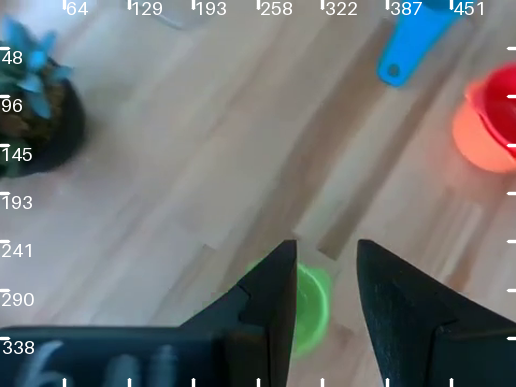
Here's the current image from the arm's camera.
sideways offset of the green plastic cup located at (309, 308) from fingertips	0.2 centimeters left
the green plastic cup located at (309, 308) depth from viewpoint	25.8 centimeters
